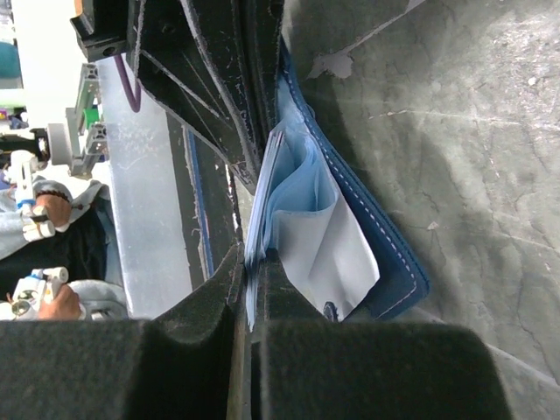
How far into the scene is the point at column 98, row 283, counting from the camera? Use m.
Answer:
I'd estimate 1.018 metres.
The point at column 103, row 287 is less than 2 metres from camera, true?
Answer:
yes
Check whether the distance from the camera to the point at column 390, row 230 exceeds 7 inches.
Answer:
no
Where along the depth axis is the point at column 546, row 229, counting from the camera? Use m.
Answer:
About 0.116 metres from the camera.
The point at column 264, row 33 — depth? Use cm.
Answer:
Around 14.2 centimetres.
